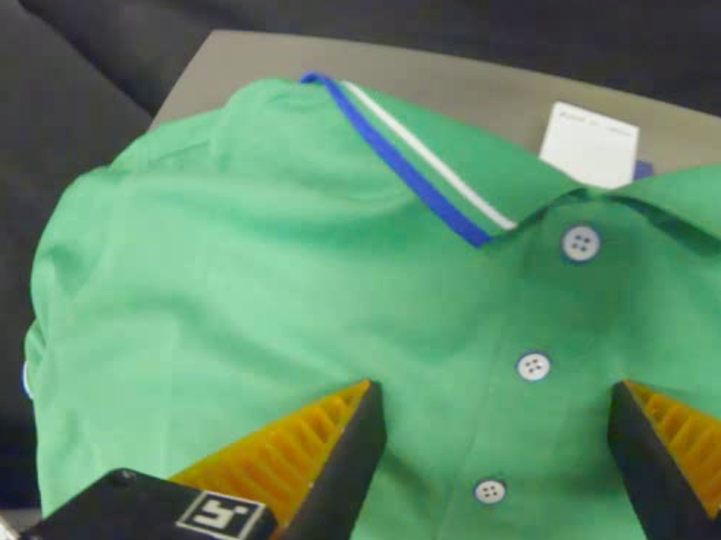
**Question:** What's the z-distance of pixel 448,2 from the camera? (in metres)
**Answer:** 0.520 m.

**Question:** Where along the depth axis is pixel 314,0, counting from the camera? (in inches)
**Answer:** The camera is 22.9 in from pixel 314,0.

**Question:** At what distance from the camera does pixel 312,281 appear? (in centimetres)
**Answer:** Somewhere near 16.4 cm.

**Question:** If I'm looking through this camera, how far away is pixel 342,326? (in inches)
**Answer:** Close to 6.2 in.

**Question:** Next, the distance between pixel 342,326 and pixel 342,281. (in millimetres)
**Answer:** The distance is about 17 mm.

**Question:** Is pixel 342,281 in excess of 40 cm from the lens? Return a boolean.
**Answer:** false

